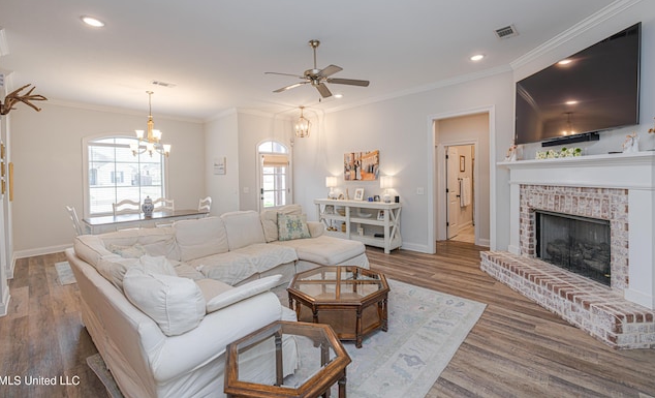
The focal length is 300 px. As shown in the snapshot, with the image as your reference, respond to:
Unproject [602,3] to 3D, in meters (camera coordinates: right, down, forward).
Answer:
(2.55, -1.81, 2.77)

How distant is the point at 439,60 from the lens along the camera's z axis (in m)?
4.03

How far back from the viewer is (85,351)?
7.86 ft

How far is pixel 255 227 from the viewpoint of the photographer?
4.16 m

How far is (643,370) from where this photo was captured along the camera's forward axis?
2.07 m

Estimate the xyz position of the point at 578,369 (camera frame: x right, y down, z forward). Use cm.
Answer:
(174, 119, 209)

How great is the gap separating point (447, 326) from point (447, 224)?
410cm

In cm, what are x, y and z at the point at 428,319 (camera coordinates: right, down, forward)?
(95, 114, 282)

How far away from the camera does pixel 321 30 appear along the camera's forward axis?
3164 millimetres

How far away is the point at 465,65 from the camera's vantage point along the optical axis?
4.23 m

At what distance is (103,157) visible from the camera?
6232 millimetres

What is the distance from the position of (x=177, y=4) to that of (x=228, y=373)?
117 inches

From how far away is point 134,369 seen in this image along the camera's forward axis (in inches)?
64.3

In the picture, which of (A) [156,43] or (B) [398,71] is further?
(B) [398,71]

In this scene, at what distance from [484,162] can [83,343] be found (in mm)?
6364

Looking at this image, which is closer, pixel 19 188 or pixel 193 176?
pixel 19 188

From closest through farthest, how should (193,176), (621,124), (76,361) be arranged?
(76,361) → (621,124) → (193,176)

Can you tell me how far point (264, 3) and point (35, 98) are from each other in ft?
9.41

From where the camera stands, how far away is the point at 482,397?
6.03 ft

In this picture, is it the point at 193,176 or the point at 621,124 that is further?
the point at 193,176

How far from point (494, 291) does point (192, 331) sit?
3.33 metres

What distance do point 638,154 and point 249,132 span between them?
6.05m

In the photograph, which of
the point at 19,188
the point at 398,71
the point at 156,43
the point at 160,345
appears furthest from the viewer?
the point at 19,188
